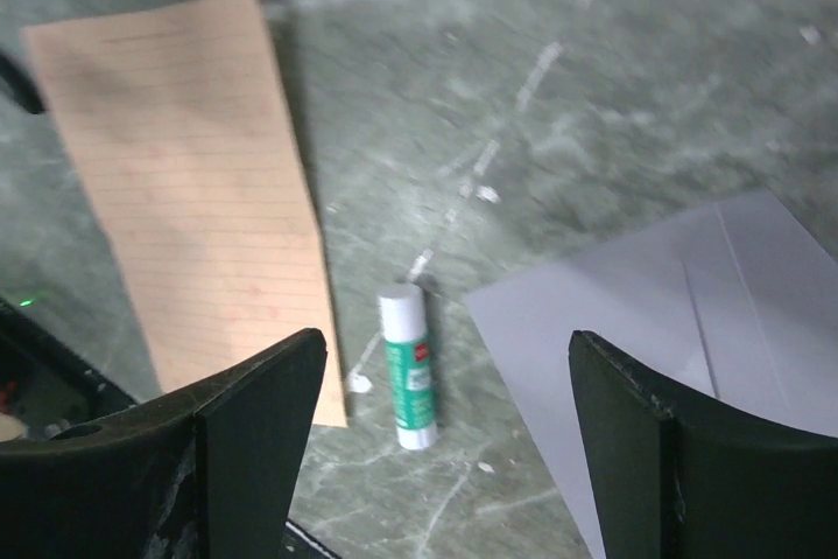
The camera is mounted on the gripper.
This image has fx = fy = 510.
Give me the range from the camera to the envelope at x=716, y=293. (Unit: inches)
7.7 in from the camera.
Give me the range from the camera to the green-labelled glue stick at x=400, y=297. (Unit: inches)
8.9 in from the camera.
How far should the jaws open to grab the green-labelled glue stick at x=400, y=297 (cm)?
Maybe 1.9 cm.
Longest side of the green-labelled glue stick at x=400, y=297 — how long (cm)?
About 8.3 cm, I think.
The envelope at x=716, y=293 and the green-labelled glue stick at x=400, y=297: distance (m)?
Approximately 0.130 m.
